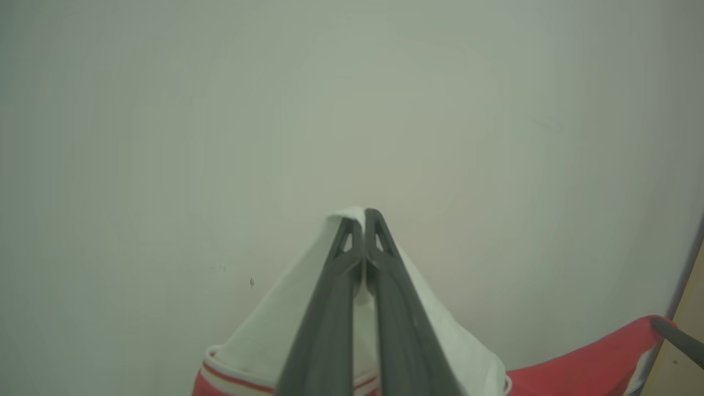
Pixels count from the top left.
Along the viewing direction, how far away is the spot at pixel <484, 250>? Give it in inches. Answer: 16.4
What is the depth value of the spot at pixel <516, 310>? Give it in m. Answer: 0.463
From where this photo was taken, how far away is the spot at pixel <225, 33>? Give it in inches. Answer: 9.3
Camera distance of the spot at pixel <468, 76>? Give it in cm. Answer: 36.8
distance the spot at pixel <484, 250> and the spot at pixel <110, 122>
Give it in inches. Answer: 18.9
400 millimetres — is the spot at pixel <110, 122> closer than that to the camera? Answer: yes
